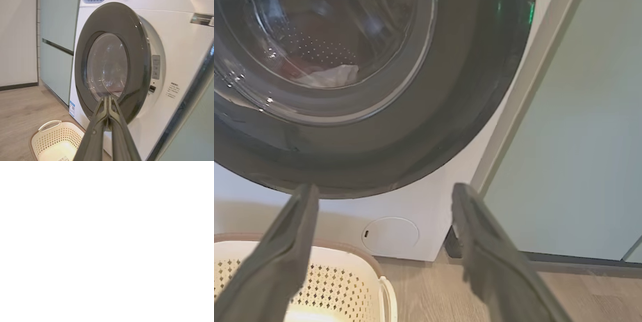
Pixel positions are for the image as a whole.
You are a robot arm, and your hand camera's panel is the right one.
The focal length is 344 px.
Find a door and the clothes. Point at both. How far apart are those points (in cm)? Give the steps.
Door: pixel (485, 51), depth: about 40.3 cm
Clothes: pixel (322, 77), depth: about 49.6 cm
Difference across the image: about 21.1 cm
Depth difference = 49.6 - 40.3 = 9.3 cm
Total distance = sqrt(difference across the image^2 + depth difference^2) = sqrt(21.1^2 + 9.3^2) = 23.1 cm
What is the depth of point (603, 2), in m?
0.452
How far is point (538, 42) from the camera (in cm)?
47.7
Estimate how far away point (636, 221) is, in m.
0.723
